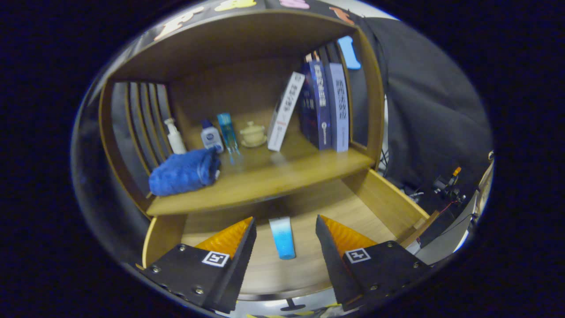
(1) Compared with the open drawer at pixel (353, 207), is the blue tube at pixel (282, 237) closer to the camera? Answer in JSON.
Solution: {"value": true}
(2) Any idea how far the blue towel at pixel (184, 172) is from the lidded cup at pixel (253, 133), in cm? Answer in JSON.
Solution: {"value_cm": 24.2}
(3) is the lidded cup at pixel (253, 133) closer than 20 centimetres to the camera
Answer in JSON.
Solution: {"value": false}
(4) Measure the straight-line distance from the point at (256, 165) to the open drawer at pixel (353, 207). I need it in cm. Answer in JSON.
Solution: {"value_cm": 26.1}
